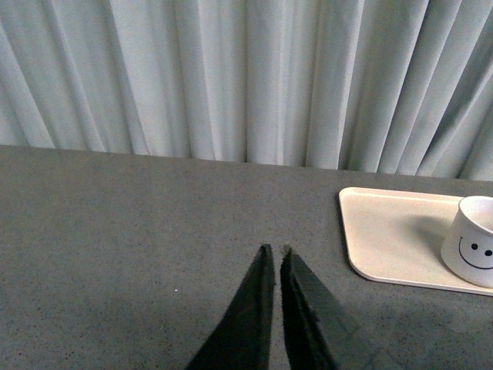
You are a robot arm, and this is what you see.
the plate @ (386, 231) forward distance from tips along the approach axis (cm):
31.2
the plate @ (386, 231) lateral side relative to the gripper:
right
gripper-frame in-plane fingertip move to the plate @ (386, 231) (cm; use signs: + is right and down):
21.5, 23.3
